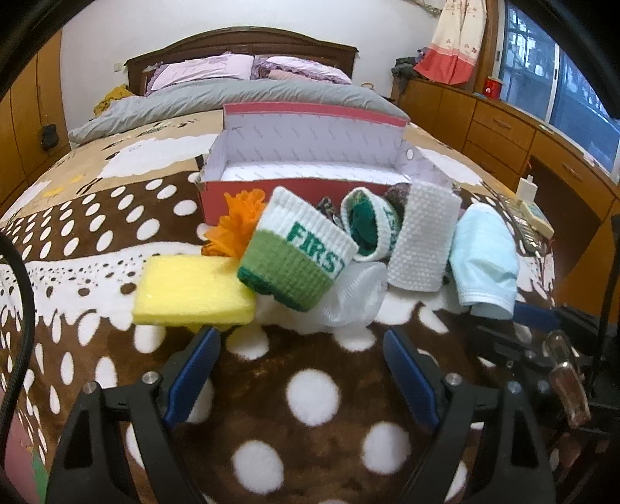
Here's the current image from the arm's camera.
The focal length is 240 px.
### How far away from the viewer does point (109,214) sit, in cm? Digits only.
22.2

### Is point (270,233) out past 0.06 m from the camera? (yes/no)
Yes

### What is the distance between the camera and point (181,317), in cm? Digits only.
10.2

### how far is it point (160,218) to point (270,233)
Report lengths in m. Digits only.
0.166

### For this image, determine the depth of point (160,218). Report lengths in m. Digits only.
0.209

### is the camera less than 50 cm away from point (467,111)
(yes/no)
No

